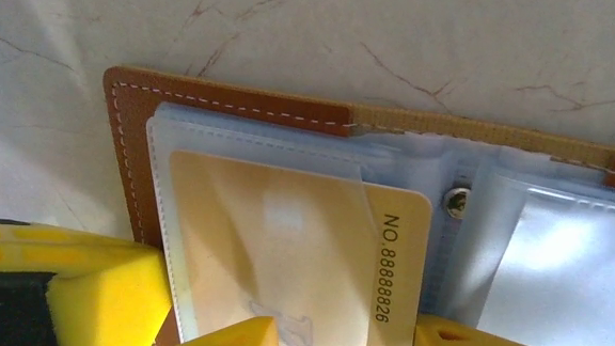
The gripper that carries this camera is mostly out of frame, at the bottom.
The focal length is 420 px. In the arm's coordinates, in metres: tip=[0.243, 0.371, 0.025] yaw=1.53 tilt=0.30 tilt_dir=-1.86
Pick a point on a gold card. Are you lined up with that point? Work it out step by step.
Gold card: pixel (318, 276)
Spot straight below the gripper: (340, 339)
Error right in the picture: about -0.004 m
Error up in the picture: about 0.017 m
Picture right, in the arm's axes = (cos(yaw), sin(yaw)) = (cos(1.53), sin(1.53)) = (0.041, 0.999)
Picture up, in the arm's axes = (-sin(yaw), cos(yaw)) = (-0.999, 0.041)
Move = error right * picture right + error up * picture up = -0.004 * (0.041, 0.999) + 0.017 * (-0.999, 0.041) = (-0.017, -0.003) m
New position = tip + move = (0.243, 0.371) + (-0.017, -0.003) = (0.226, 0.368) m
Distance to move = sqrt((-0.017)^2 + (-0.003)^2) = 0.017 m
Lined up (within 0.02 m)? 0.017 < 0.02, so yes
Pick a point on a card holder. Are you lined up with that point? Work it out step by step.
Card holder: pixel (233, 106)
Spot straight below the gripper: (340, 339)
Error right in the picture: about -0.022 m
Error up in the picture: about 0.050 m
Picture right, in the arm's axes = (cos(yaw), sin(yaw)) = (cos(1.53), sin(1.53)) = (0.041, 0.999)
Picture up, in the arm's axes = (-sin(yaw), cos(yaw)) = (-0.999, 0.041)
Move = error right * picture right + error up * picture up = -0.022 * (0.041, 0.999) + 0.050 * (-0.999, 0.041) = (-0.051, -0.020) m
New position = tip + move = (0.243, 0.371) + (-0.051, -0.020) = (0.192, 0.351) m
Distance to move = sqrt((-0.051)^2 + (-0.020)^2) = 0.055 m
Lined up (within 0.02 m)? 0.055 >= 0.02, so no
